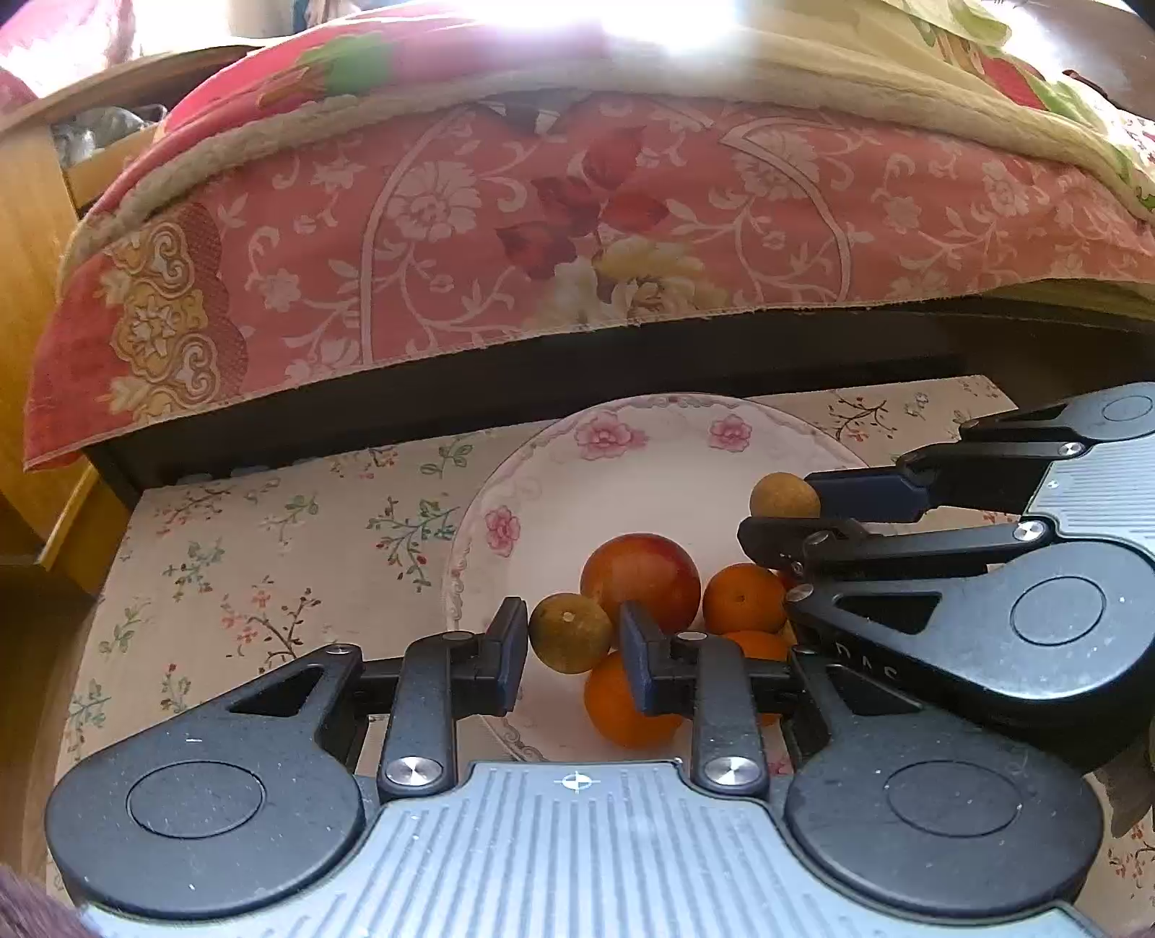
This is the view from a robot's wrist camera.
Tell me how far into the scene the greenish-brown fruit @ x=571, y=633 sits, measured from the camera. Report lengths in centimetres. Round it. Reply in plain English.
The depth of the greenish-brown fruit @ x=571, y=633 is 14 centimetres.

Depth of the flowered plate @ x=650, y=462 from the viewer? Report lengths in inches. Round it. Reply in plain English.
Along the camera's viewing axis, the flowered plate @ x=650, y=462 is 10 inches out.

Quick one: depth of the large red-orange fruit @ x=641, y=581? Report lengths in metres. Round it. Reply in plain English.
The large red-orange fruit @ x=641, y=581 appears at a camera distance of 0.17 metres.

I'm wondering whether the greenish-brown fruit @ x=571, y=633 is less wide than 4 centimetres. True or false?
true

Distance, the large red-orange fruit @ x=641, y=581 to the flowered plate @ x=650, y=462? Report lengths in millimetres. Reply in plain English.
A string stretched from the large red-orange fruit @ x=641, y=581 to the flowered plate @ x=650, y=462 would measure 83 millimetres.

